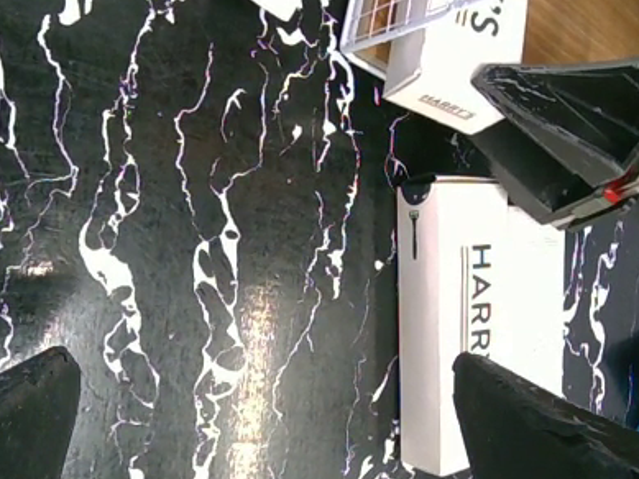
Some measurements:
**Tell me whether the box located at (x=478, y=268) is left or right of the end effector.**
right

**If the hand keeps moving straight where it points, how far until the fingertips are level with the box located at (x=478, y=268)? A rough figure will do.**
6 inches

